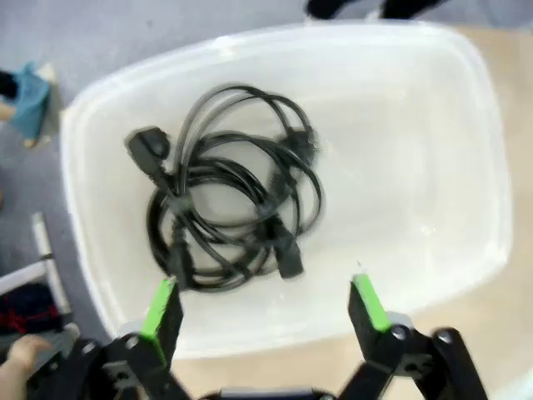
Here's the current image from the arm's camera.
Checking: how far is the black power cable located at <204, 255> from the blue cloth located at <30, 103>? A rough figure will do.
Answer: about 135 centimetres
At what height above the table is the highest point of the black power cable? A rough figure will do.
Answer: about 6 centimetres
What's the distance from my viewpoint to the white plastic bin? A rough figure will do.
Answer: about 30 centimetres
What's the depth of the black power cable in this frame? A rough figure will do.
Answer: about 29 centimetres
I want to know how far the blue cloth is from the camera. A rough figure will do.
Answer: about 102 centimetres
